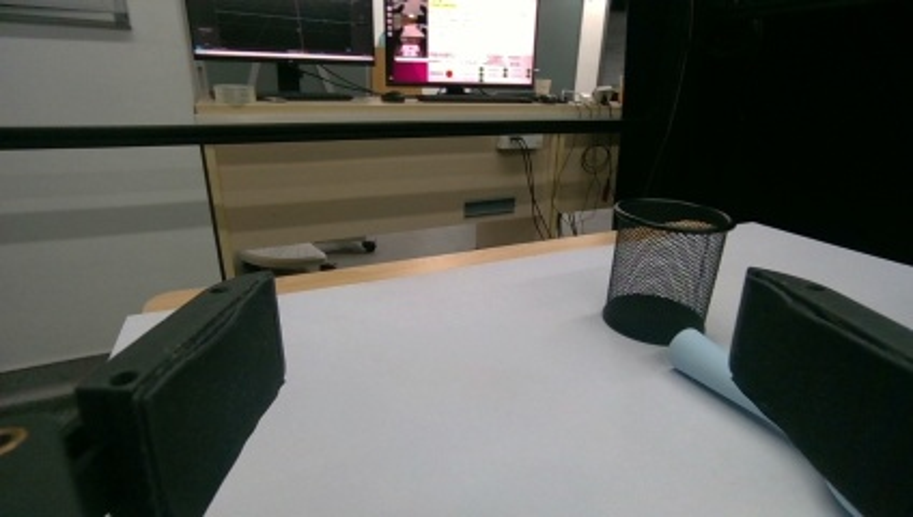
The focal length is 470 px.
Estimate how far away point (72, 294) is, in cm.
124.3
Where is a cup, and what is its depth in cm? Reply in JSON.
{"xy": [670, 242], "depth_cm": 33.7}
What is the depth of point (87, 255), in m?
1.23
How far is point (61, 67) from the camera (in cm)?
109.8
